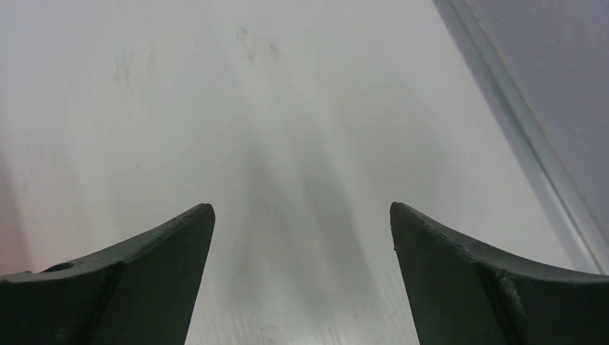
> Less than 0.39 metres between the lens and point x=182, y=121? (Y/N)
Y
> Less than 0.1 metres between the lens and point x=479, y=54? (Y/N)
N
> Less than 0.14 metres between the lens and point x=419, y=326? (Y/N)
Y
> Less than 0.1 metres between the lens and point x=477, y=107? (Y/N)
N
> Less than 0.1 metres between the lens and point x=607, y=183? (Y/N)
N
> Less than 0.1 metres between the lens and point x=48, y=17? (Y/N)
N
> For this image, is point x=405, y=57 less than 0.5 metres away from the camera? (Y/N)
Y
> Determine the distance from point x=419, y=326 to point x=479, y=54. Round it. Tell me briefly.
Best guess: 0.26 metres.
